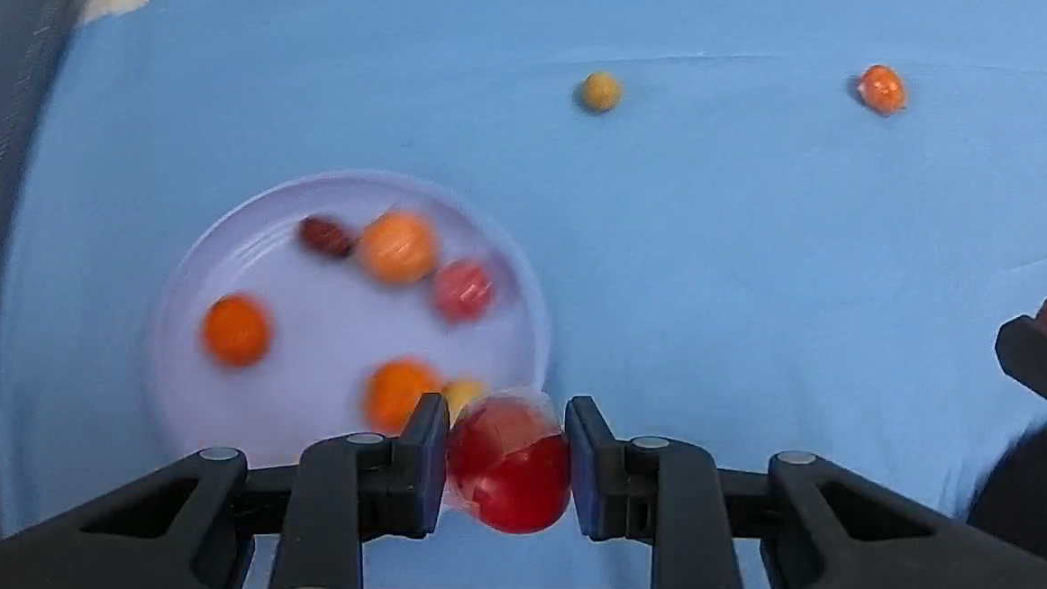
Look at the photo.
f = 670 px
Input: If you trim the photo inward from its left edge, which gets cut off first, the orange fruit near (x=237, y=328) or the red fruit near (x=462, y=286)?
[1] the orange fruit [2] the red fruit
Output: 1
Input: With a barrier placed midway between the red fruit near (x=462, y=286) and the orange fruit near (x=237, y=328), which side of it in the image, right or left, would the arm reach to grab the orange fruit near (x=237, y=328)?
[1] right [2] left
Output: 2
